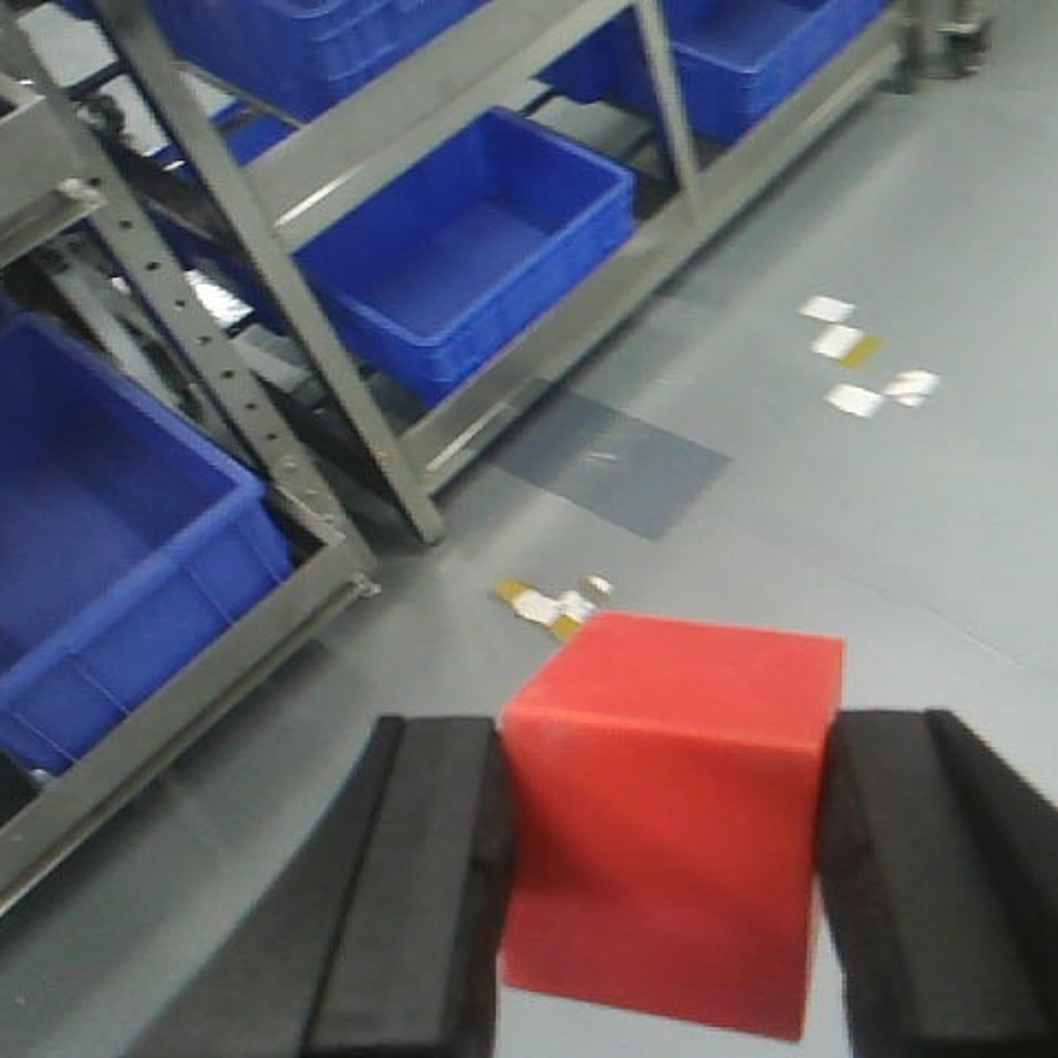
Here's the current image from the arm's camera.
**Question:** will need to grip the red block, how wide is it
1. 0.030 m 2. 0.047 m
**Answer:** 1. 0.030 m

**Question:** Please estimate the real-world length of the red block, taking its longest visible dimension.
1. 0.045 m 2. 0.069 m 3. 0.106 m 4. 0.029 m
**Answer:** 1. 0.045 m

**Question:** Compare the depth of the red block and the shelf. Which is farther?
1. the shelf 2. the red block
**Answer:** 1. the shelf

